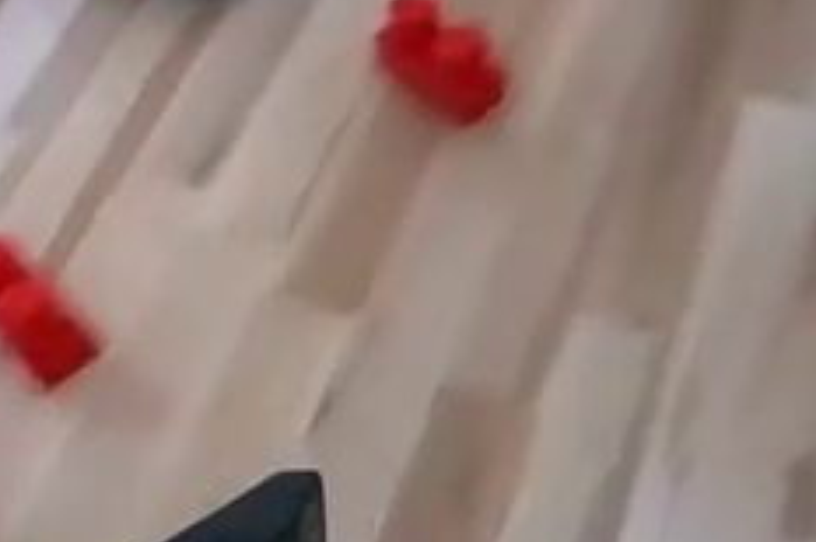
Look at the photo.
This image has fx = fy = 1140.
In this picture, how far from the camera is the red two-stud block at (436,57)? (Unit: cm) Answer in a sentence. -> The estimated depth of the red two-stud block at (436,57) from the camera is 53 cm.
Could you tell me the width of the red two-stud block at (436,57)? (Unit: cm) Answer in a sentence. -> The width of the red two-stud block at (436,57) is 4 cm.
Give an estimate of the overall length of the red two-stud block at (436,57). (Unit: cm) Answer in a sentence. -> Based on the photo, the length of the red two-stud block at (436,57) is estimated at 7 cm.
